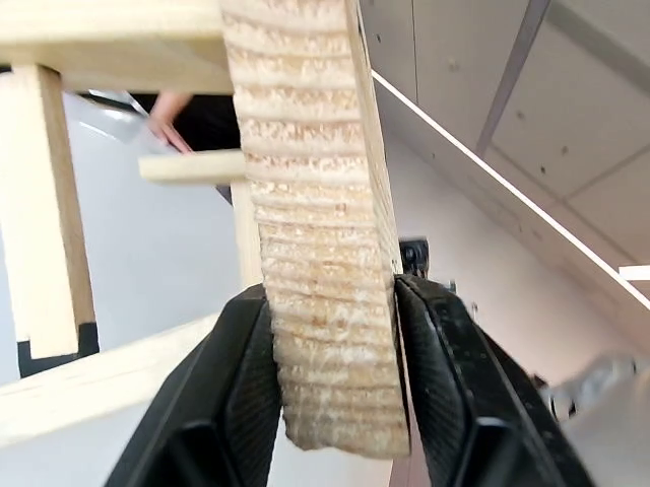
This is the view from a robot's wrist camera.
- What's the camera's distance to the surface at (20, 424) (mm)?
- Roughly 94 millimetres from the viewpoint.
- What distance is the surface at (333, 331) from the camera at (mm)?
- Roughly 70 millimetres from the viewpoint.
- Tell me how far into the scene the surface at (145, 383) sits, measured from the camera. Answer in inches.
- Roughly 3.7 inches from the viewpoint.
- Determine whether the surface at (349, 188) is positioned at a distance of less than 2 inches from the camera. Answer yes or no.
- No.
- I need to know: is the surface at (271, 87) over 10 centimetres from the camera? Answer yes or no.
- No.
